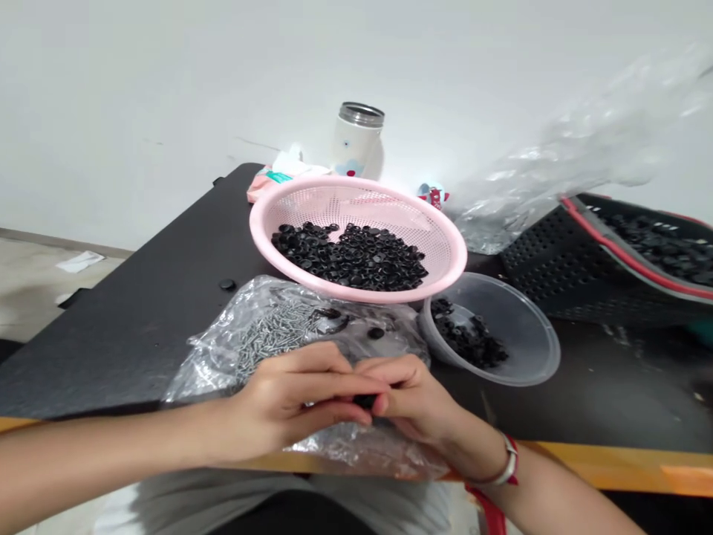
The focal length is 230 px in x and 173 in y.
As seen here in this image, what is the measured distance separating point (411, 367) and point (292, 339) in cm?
14.0

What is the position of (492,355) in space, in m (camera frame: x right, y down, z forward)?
(0.179, 0.154, 0.309)

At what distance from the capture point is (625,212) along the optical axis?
16.25 inches

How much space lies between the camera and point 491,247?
1.605 feet

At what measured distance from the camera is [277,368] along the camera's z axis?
15.7 centimetres

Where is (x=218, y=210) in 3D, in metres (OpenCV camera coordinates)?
(-0.224, -0.124, 0.381)

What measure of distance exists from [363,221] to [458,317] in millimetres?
274

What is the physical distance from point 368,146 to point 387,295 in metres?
0.34

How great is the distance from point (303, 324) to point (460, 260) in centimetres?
23.0

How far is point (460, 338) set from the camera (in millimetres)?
320

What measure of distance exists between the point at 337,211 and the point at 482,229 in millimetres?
327

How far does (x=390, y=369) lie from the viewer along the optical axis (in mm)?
186

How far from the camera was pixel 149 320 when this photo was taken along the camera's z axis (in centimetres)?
25.5

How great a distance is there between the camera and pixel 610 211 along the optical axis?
0.41m

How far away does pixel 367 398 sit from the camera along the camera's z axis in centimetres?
16.1

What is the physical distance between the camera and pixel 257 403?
0.459 feet

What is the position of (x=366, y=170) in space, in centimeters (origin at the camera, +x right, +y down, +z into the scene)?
(1.9, -24.8, 44.7)

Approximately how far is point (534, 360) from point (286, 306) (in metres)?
0.31
